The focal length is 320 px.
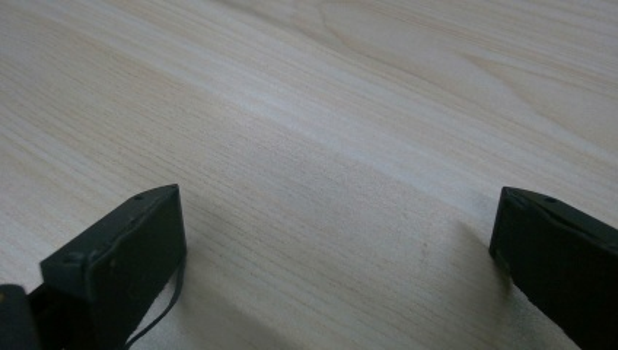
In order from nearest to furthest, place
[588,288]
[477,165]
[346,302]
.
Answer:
[588,288] < [346,302] < [477,165]

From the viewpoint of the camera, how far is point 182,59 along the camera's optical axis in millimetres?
134

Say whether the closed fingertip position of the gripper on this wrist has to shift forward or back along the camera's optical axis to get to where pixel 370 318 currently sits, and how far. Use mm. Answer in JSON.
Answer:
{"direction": "back", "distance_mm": 23}

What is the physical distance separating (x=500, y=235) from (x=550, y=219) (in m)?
0.02

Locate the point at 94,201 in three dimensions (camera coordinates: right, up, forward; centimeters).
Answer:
(-7.2, -0.9, 10.5)

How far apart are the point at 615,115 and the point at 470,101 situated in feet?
0.18

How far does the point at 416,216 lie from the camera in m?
0.10

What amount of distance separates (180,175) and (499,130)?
11.7 centimetres

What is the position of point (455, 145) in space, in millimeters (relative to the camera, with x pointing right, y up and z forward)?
(53, 11, 115)

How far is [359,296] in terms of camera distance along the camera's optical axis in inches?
3.61

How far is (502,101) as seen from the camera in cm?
12.4

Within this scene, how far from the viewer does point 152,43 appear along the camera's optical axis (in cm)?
13.9

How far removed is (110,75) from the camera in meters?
0.13

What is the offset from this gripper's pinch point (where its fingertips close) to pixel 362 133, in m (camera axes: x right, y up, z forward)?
(0.011, 0.022, 0.005)

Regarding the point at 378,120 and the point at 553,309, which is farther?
the point at 378,120

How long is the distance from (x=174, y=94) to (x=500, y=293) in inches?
5.23

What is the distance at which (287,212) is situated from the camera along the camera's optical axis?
104 mm

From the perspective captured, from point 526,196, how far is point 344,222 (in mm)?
50

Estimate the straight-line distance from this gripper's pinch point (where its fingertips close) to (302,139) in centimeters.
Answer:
2.3

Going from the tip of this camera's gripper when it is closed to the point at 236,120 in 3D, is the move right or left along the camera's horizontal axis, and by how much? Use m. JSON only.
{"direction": "left", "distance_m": 0.036}

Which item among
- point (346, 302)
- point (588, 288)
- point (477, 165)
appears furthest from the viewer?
point (477, 165)

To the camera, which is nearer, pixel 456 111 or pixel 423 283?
pixel 423 283

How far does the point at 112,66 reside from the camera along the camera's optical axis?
13.3cm

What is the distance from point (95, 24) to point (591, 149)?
0.694ft

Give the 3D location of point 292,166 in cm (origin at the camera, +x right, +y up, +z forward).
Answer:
(-0.6, 0.3, 11.1)

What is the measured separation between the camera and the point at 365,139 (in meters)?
0.12

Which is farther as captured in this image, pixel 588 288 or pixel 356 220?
pixel 356 220
